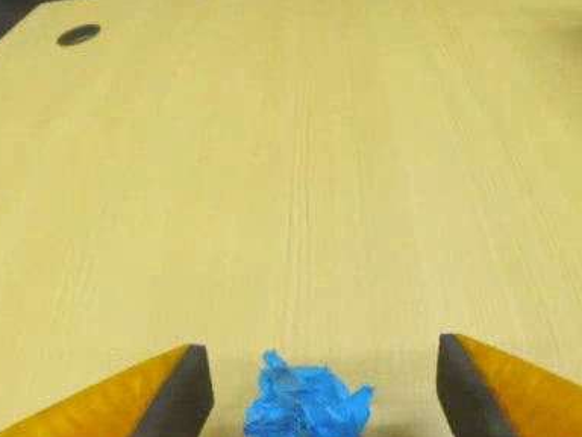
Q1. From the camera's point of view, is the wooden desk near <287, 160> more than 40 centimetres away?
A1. no

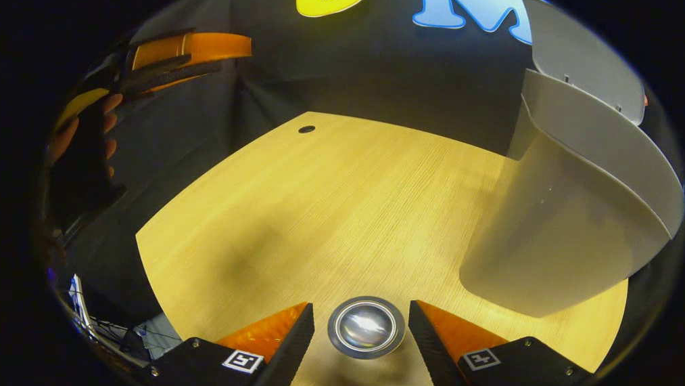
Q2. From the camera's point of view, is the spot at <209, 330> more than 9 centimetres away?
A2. yes

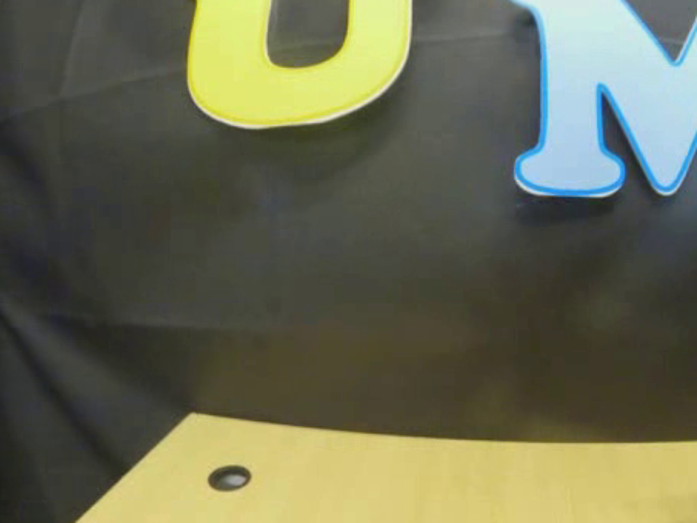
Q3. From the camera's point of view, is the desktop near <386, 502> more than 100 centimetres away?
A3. no

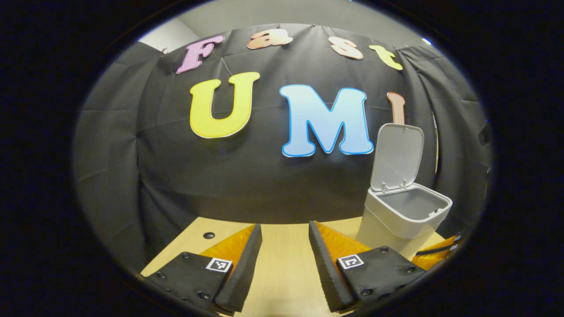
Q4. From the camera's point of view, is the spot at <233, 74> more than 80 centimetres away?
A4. no

